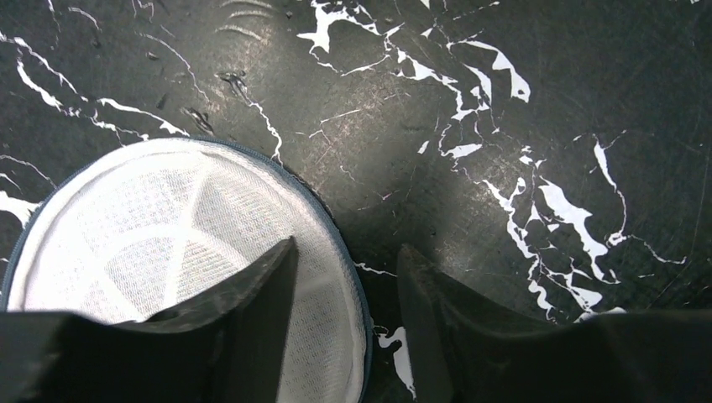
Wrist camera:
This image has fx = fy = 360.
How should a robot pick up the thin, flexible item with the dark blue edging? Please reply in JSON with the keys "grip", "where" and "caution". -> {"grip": "gentle pinch", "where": "the dark blue edging", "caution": "avoid snagging or tearing the mesh"}
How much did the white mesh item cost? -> Can't tell from the photo.
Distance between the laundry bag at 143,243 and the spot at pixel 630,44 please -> I'd say 8.4 inches.
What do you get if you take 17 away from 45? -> 28
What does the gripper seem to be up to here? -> It seems to be reaching for or handling the white mesh fabric item on the table.
